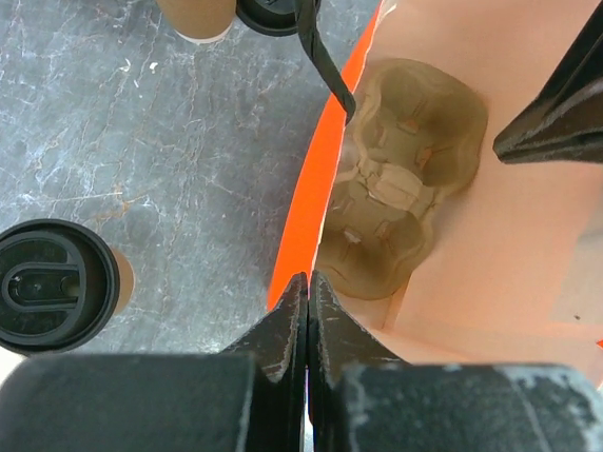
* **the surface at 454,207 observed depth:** 32 cm
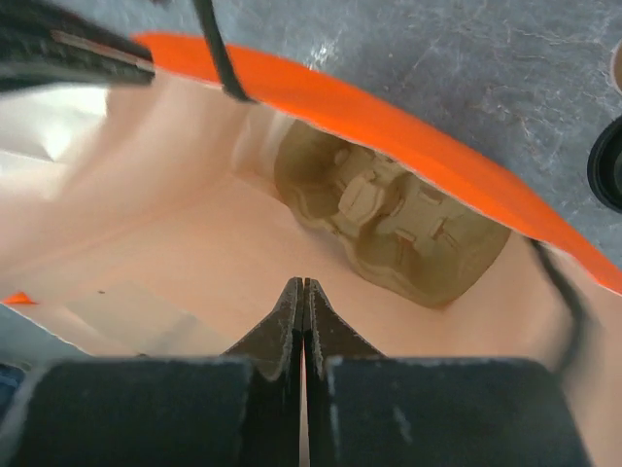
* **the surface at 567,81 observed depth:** 30 cm
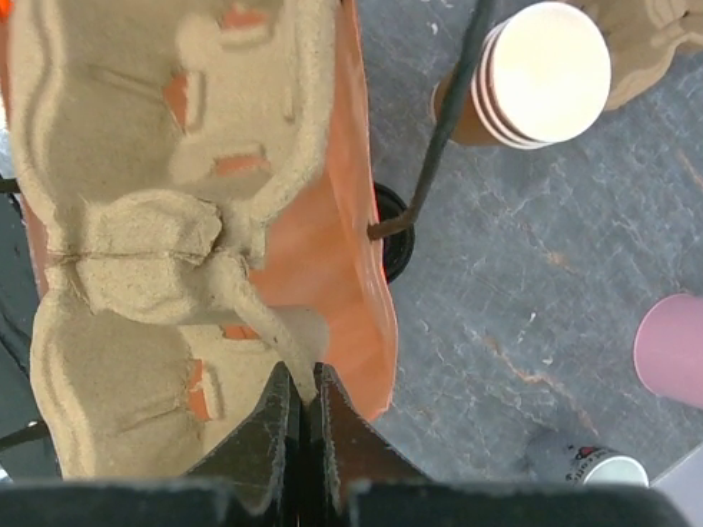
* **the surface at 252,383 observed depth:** 17 cm
